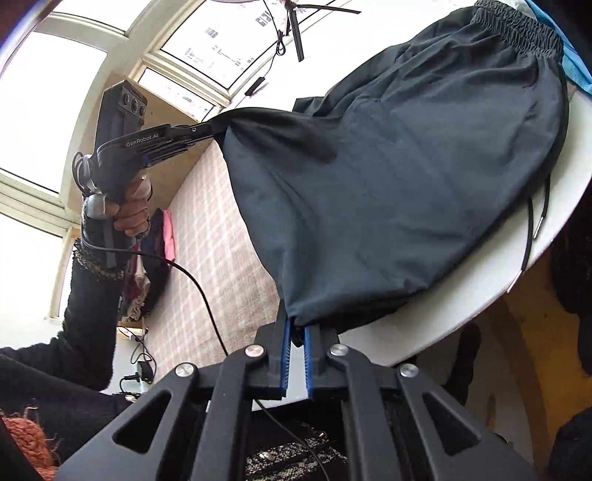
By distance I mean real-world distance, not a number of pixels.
direct distance the spot at pixel x=268, y=380–the spot at pixel x=264, y=274 = 21.0 centimetres
the spot at pixel x=195, y=221 camera range = 45.2 centimetres
z offset the spot at pixel x=137, y=275 from the spot at pixel x=470, y=290 = 30.5 centimetres
line length the spot at pixel x=137, y=275 to the spot at pixel x=279, y=405 = 43.2 centimetres
the spot at pixel x=264, y=274 distance from viewpoint = 27.1 centimetres
